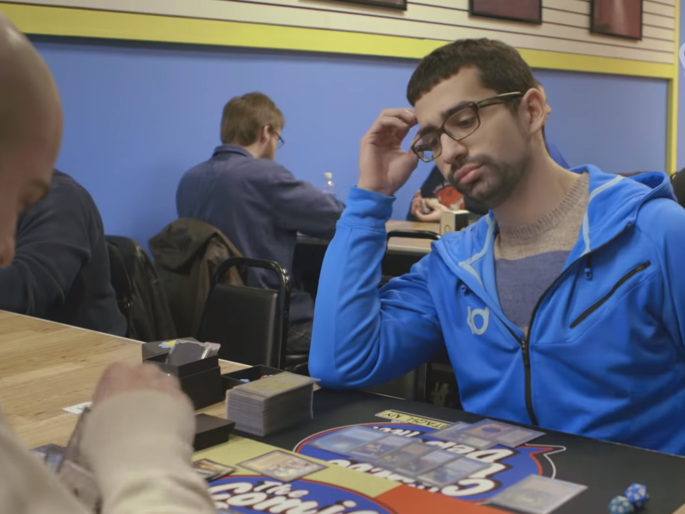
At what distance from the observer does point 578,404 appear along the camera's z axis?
4.69 feet

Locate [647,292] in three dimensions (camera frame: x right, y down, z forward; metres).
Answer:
(0.54, 0.06, 1.37)

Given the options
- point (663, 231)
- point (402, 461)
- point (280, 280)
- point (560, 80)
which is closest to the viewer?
point (402, 461)

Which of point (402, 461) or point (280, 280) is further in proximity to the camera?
point (280, 280)

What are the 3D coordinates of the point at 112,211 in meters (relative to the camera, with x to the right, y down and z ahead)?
(-1.04, -0.21, 3.63)

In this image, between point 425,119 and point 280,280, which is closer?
point 425,119

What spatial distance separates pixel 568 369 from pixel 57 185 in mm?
1672

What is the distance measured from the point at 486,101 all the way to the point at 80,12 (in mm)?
2388

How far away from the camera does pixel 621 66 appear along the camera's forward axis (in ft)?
21.7

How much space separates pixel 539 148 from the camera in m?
1.60

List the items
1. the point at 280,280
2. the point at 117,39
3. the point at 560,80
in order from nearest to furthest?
1. the point at 280,280
2. the point at 117,39
3. the point at 560,80

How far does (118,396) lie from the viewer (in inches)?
26.6

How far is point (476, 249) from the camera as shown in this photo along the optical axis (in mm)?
1643

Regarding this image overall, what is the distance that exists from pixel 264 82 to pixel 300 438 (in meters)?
3.16

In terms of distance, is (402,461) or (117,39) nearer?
(402,461)

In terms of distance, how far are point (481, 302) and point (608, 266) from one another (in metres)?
0.26

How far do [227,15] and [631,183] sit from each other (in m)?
2.83

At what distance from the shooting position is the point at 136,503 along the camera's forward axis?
23.6 inches

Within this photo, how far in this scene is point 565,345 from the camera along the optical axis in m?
1.42

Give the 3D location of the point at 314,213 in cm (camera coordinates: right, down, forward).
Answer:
(-12, -19, 348)

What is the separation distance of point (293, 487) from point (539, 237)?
0.78 meters

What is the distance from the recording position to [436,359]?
1978 mm

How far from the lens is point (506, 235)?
161cm
